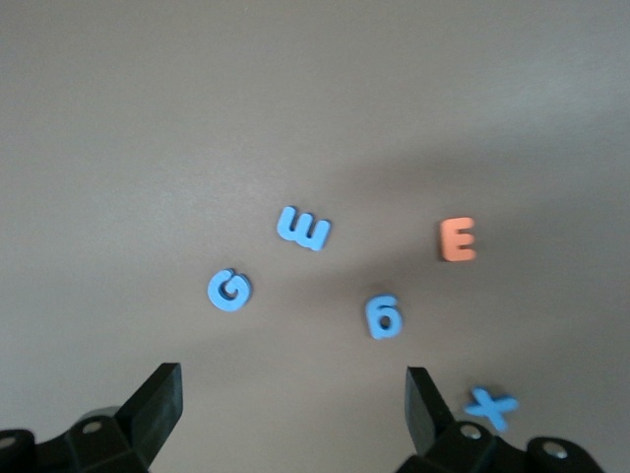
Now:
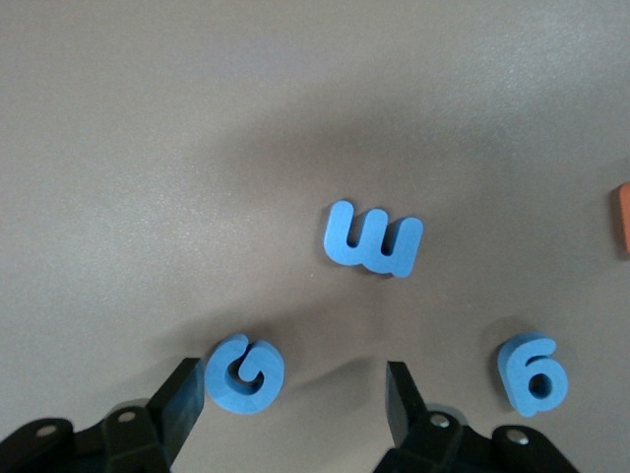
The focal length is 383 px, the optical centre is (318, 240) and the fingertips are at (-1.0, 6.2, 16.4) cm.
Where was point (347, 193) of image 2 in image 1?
[293, 203]
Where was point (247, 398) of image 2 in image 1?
[228, 302]
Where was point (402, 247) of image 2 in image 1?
[317, 235]
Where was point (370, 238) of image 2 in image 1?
[301, 228]
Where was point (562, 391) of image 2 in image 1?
[397, 327]
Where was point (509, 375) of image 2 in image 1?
[369, 315]
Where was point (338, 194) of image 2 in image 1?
[289, 203]
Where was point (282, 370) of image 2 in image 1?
[248, 290]
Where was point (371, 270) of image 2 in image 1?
[300, 244]
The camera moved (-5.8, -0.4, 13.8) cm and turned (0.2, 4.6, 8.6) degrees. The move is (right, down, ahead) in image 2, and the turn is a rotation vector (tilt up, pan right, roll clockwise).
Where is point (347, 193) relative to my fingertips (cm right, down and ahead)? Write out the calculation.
Match in image 1: (293, 203)
Lens distortion: small
With the camera's turn undone = (293, 203) rotated by (-0.2, -4.6, -8.6) degrees = (257, 211)
Parallax in x = 257 - 347 = -90 px
Pixels from centre = 257 - 318 = -61 px
Depth = (focal length · move right - pixels from centre · move ahead) / parallax = (383 · (-5.8) - (-61) · 13.8) / (-90) = (-2221.4 - (-841.8)) / (-90) = -1379.6 / (-90) = 15.3 cm
Right of the camera = (x - centre x) · depth / focal length = (347 - 318) · 15.3 / 383 = 1.2 cm
Down from the camera = (y - centre y) · depth / focal length = (193 - 240) · 15.3 / 383 = -1.9 cm
From the fingertips = (right, down, depth) - fingertips = (1.2, -1.9, 15.3) - (-1.0, 6.2, 16.4) = (2.2, -8.1, -1.1) cm
Between the fingers? no
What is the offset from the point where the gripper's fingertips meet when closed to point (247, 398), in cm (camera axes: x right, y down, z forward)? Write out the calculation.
Match in image 1: (228, 302)
Lens distortion: small
With the camera's turn undone = (228, 302) rotated by (-0.2, -4.6, -8.6) degrees = (206, 320)
Parallax in y = 320 - 398 = -78 px
Pixels from centre = 320 - 240 = 80 px
Depth = (focal length · move down - pixels from centre · move ahead) / parallax = (383 · (-0.4) - 80 · 13.8) / (-78) = (-153.2 - 1104) / (-78) = -1257.2 / (-78) = 16.1 cm
Right of the camera = (x - centre x) · depth / focal length = (247 - 318) · 16.1 / 383 = -3.0 cm
Down from the camera = (y - centre y) · depth / focal length = (398 - 240) · 16.1 / 383 = 6.6 cm
From the fingertips = (right, down, depth) - fingertips = (-3.0, 6.6, 16.1) - (-1.0, 6.2, 16.4) = (-2.0, 0.4, -0.3) cm
Between the fingers? yes
